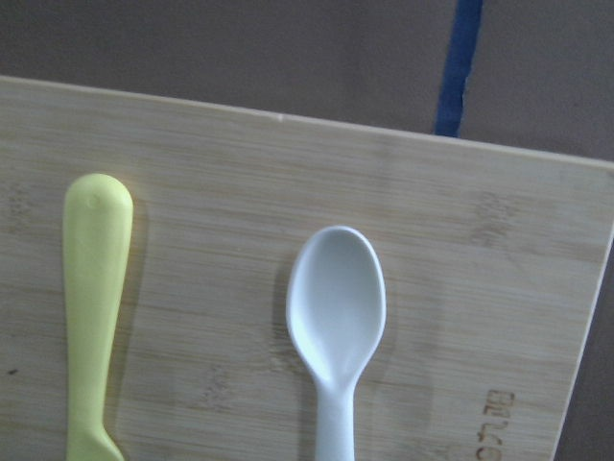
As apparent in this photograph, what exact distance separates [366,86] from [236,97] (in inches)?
1.81

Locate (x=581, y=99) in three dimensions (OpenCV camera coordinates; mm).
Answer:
(95, -46, 154)

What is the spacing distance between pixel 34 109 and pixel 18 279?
0.196ft

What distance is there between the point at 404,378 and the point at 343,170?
0.259ft

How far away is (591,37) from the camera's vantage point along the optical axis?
151 millimetres

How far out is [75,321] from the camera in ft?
0.512

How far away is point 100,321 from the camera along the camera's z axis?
15.7cm

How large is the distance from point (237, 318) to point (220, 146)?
0.061m

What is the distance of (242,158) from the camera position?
153mm

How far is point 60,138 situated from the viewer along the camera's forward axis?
15.3cm

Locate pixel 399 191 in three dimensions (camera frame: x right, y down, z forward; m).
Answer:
(0.032, -0.014, 0.153)

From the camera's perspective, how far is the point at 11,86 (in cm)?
14.8

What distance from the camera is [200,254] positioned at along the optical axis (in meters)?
0.158

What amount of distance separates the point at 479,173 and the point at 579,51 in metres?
0.054

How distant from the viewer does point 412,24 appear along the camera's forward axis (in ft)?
0.498

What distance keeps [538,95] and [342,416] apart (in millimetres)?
130

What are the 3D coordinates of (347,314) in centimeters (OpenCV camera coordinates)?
(1.4, 2.8, 15.5)

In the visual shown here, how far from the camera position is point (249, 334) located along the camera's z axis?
6.40 inches
